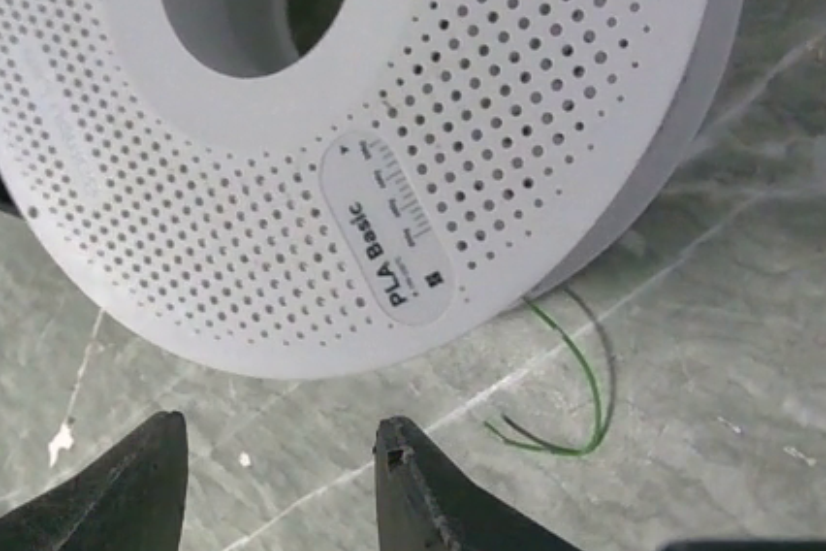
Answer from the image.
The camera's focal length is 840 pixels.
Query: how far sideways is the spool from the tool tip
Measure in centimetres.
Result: right 1.2
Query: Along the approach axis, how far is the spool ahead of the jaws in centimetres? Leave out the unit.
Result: 8.0
